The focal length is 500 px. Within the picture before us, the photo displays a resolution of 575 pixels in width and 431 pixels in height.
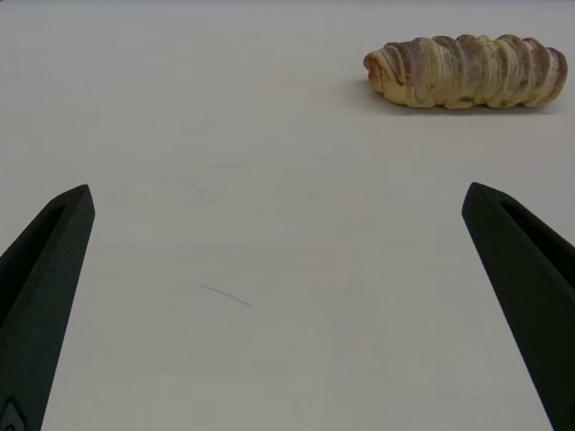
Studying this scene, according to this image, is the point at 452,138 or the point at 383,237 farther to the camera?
the point at 452,138

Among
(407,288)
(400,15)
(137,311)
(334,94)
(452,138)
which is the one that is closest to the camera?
(137,311)

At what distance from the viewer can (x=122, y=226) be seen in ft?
0.923

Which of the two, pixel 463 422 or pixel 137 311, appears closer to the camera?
pixel 463 422

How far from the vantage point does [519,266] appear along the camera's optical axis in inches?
3.95

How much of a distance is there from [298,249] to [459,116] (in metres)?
0.201

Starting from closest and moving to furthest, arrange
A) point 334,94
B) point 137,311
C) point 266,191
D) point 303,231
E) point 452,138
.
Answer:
1. point 137,311
2. point 303,231
3. point 266,191
4. point 452,138
5. point 334,94

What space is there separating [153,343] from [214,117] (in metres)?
0.204

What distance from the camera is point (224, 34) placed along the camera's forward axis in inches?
19.75

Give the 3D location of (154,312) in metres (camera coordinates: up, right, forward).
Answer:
(-0.048, -0.066, 0.237)

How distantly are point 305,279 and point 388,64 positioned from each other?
206mm

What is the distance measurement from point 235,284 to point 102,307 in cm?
6.7

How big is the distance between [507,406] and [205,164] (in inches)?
8.67

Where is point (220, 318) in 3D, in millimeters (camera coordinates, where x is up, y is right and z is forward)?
(-50, -33, 237)

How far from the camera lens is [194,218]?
0.291m

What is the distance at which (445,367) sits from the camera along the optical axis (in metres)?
0.225

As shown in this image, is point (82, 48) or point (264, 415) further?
point (82, 48)

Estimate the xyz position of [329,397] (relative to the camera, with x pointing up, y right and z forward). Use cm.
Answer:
(-7.7, 1.7, 21.0)

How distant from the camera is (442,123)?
38.8 cm

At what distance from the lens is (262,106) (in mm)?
393

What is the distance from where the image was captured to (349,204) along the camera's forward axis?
309mm

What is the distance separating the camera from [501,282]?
4.23 inches

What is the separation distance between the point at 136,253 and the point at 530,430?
20.2cm
